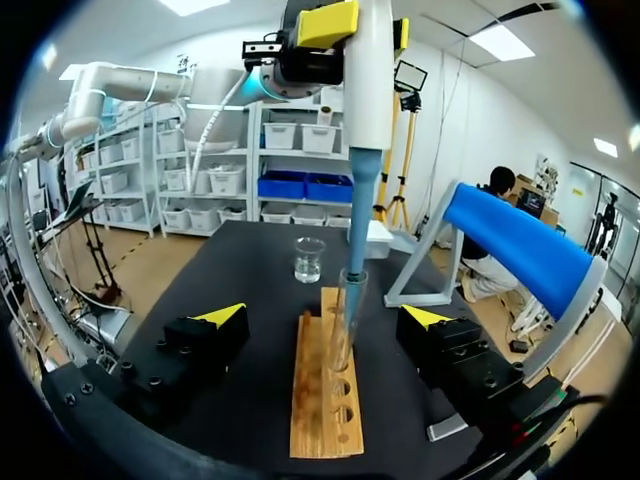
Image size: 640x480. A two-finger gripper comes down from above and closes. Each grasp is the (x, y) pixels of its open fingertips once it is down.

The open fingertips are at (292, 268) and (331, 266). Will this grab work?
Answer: No

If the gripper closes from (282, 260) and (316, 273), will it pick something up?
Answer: No

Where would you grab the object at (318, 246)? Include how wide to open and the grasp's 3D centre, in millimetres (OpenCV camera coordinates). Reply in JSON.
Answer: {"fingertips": [[289, 254], [328, 257]], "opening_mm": 85, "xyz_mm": [-34, 49, 452]}

